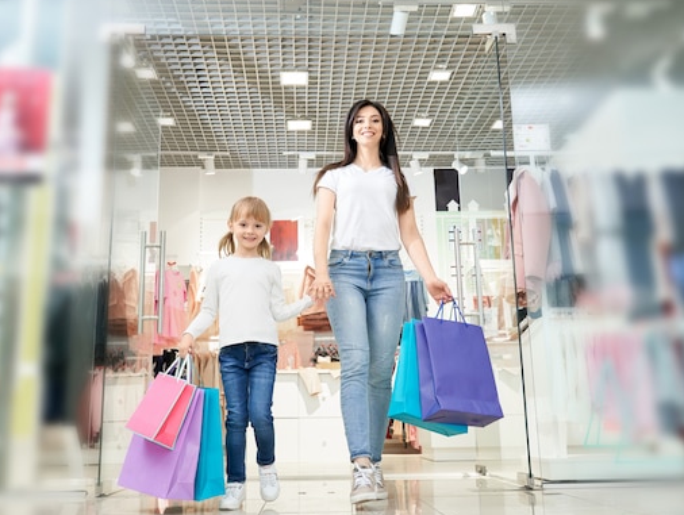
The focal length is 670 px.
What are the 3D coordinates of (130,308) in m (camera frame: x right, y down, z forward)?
(-0.93, 0.23, 2.93)

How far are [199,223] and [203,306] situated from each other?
323 cm

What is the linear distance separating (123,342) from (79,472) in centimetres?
66

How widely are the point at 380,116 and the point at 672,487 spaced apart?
154cm

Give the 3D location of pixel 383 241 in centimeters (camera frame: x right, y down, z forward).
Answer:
(14, -5, 223)

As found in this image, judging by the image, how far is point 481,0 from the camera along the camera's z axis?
3.44 meters

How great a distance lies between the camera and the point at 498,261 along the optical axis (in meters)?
3.51

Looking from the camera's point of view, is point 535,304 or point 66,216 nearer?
point 66,216

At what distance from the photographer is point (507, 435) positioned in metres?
3.18

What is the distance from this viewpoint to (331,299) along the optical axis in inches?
87.1

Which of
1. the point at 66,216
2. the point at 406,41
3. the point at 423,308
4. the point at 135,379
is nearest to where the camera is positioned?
the point at 66,216

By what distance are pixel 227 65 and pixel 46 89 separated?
240cm

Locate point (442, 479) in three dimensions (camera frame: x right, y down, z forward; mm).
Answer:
(478, 1054, 3221)

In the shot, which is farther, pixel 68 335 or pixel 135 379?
pixel 135 379

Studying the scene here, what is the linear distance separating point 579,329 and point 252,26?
2441 mm

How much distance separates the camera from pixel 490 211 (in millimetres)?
3591

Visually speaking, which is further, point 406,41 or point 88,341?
point 406,41

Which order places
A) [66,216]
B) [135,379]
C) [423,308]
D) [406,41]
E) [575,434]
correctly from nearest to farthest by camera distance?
[66,216] → [575,434] → [135,379] → [406,41] → [423,308]

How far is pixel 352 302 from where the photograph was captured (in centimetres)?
216

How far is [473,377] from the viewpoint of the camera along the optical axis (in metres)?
2.15

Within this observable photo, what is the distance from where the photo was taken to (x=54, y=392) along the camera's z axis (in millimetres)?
1992

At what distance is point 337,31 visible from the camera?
3796 mm

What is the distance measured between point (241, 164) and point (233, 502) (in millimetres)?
4100
